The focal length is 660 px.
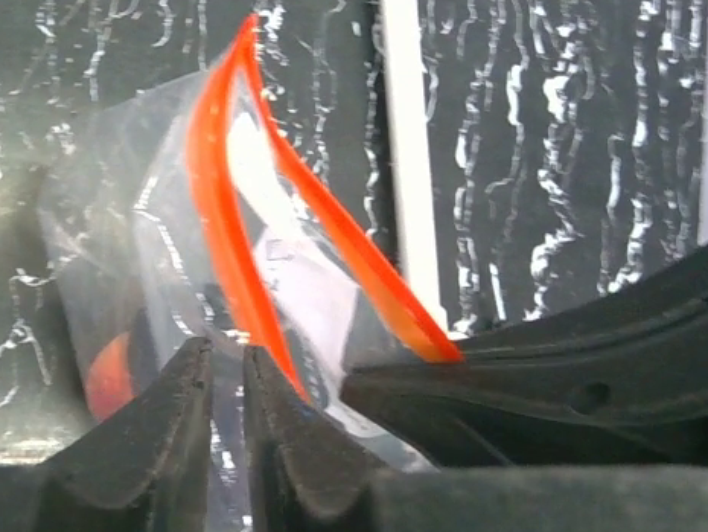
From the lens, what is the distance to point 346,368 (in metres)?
0.20

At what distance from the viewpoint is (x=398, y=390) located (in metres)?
0.19

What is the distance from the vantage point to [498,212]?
0.58m

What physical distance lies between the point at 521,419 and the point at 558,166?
1.634ft

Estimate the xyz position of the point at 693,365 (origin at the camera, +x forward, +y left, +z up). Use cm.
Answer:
(13.3, -6.1, -1.8)

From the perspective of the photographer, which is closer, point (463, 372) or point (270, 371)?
point (270, 371)

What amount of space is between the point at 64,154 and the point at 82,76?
0.05 meters

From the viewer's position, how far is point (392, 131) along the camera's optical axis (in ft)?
1.64

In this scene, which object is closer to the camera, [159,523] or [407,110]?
[159,523]

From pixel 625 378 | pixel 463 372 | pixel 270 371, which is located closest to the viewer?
pixel 270 371

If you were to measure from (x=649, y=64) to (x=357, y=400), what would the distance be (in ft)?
2.10

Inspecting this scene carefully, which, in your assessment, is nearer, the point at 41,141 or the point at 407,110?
the point at 41,141

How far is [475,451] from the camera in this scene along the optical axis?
0.613ft

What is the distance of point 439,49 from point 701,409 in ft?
1.53

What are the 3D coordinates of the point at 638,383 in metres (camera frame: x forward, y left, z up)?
(0.142, -0.056, -0.023)

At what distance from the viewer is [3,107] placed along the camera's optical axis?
1.136 feet

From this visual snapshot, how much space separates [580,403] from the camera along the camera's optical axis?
15.1 cm

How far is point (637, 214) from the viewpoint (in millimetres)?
701

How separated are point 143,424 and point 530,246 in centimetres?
54.9

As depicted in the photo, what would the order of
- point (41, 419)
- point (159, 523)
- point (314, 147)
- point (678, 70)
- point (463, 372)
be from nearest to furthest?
1. point (159, 523)
2. point (463, 372)
3. point (41, 419)
4. point (314, 147)
5. point (678, 70)

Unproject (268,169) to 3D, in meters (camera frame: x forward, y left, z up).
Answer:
(0.184, 0.024, 0.027)

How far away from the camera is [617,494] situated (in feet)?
0.12

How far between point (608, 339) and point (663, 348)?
0.02 m
